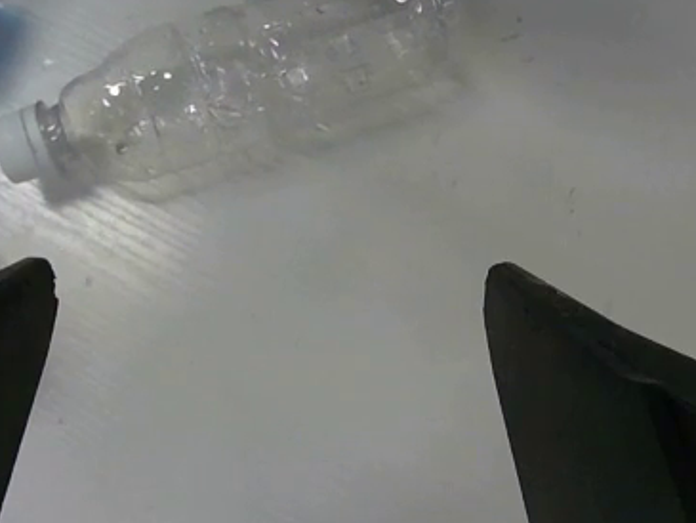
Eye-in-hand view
Relative to the camera, the surface at x=300, y=512 sits at a depth of 34.0 centimeters.
From the viewpoint of this photo, the surface at x=317, y=226 is 35.4 centimeters away.
The surface at x=397, y=361 lies at roughly 35.2 centimeters from the camera.
The surface at x=367, y=315 has a depth from the camera of 35.2 centimeters.
The depth of the surface at x=348, y=146 is 36.0 centimeters.
The camera is separated from the surface at x=199, y=188 by 34.9 centimeters.
The Euclidean distance from the surface at x=426, y=123 to the surface at x=367, y=315 measures 9.8 centimeters.
